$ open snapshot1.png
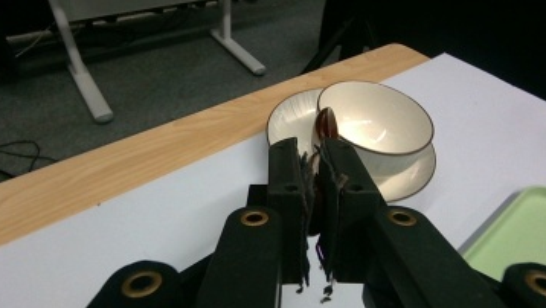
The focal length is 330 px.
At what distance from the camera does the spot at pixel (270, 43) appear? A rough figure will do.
1929 millimeters.

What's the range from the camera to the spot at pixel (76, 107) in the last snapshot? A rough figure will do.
1389 millimeters.

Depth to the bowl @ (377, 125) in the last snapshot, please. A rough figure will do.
356 millimeters.

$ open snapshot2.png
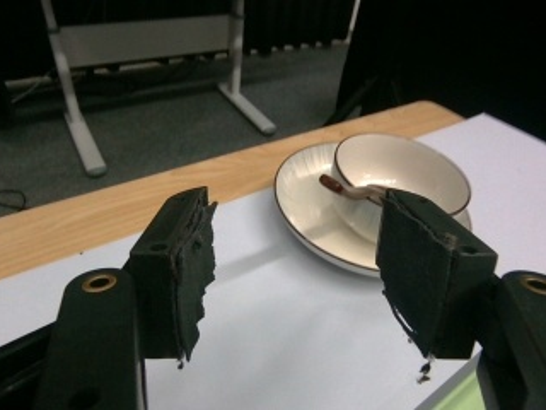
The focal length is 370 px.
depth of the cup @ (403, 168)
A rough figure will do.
351 millimeters.

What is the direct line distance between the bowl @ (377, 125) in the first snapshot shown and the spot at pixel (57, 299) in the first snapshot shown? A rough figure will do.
325 millimeters.

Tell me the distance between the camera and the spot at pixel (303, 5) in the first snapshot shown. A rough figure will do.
2388 millimeters.

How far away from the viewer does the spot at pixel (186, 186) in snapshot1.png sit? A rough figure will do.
328 millimeters.

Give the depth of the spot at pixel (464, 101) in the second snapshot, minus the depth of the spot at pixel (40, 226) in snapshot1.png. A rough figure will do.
815 millimeters.

